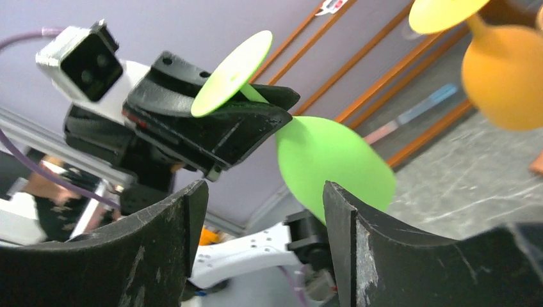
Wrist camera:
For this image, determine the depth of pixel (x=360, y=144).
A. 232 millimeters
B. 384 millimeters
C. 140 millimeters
A
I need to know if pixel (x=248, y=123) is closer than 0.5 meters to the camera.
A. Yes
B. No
A
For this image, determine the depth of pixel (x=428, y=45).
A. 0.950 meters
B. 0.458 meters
B
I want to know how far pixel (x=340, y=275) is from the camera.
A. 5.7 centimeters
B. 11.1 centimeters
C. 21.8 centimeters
B
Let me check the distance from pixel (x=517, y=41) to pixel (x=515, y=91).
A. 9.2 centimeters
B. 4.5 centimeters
B
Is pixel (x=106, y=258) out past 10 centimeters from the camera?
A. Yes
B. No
B
